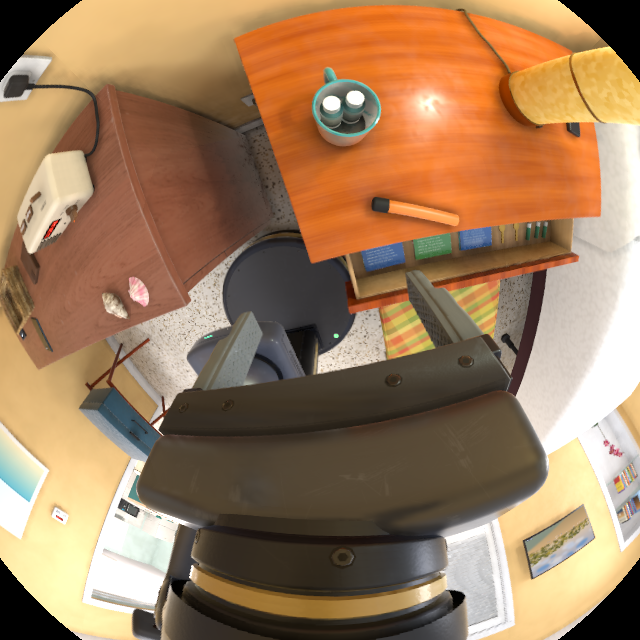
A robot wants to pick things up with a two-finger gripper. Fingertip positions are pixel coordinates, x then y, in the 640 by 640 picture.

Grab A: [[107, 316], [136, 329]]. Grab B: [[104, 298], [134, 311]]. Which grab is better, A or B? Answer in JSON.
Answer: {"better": "B", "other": "misses"}

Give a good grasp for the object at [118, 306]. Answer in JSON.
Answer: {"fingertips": [[105, 285], [128, 320]]}

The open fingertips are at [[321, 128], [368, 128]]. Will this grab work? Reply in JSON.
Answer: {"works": false, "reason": "too_narrow"}

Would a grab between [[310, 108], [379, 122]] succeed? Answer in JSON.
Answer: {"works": true}

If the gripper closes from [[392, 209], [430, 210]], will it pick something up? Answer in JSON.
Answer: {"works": false, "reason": "too_narrow"}

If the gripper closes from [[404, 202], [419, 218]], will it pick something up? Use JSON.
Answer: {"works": false, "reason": "too_narrow"}

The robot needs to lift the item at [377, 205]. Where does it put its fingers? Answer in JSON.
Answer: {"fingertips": [[413, 222], [417, 198]]}

